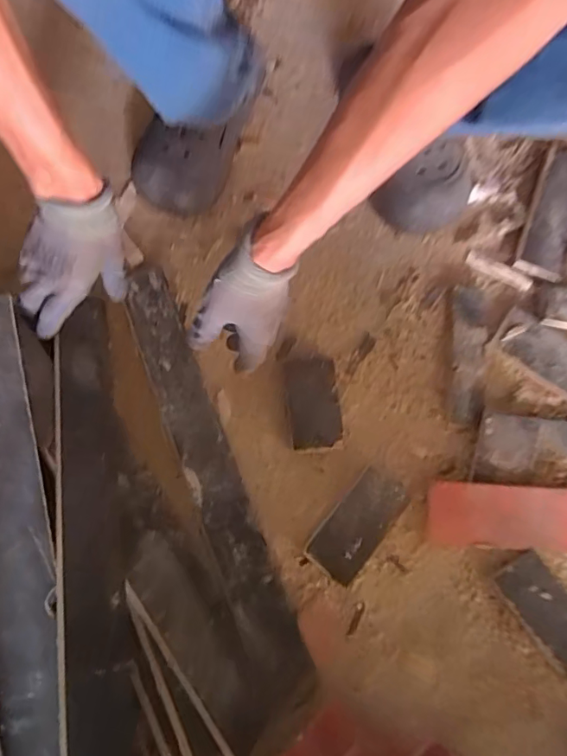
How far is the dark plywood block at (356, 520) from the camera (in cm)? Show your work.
Edge pixels: (393, 479), (323, 571)
Real size ~ 13.2 cm
Size in pixels = sqrt((393 - 323)**2 + (571 - 479)**2) = 116 px
Focal length ~ 500 px
Depth = focal length * real size / size in pixels = 500 * 13.2 / 116 = 56.9 cm
